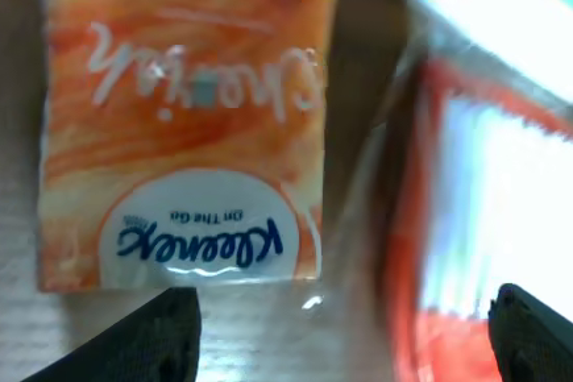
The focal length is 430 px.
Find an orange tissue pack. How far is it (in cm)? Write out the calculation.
Position in the image: (179, 116)
Edges: (46, 103), (324, 108)
Size in pixels = √((324 − 46)² + (108 − 103)²) = 278 px
Physical size ≈ 5.1 cm
Depth = focal length × physical size / size in pixels = 430 × 5.1 / 278 = 7.9 cm
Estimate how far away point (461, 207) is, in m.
0.124
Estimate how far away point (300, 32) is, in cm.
8.6
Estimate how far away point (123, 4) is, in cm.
7.6
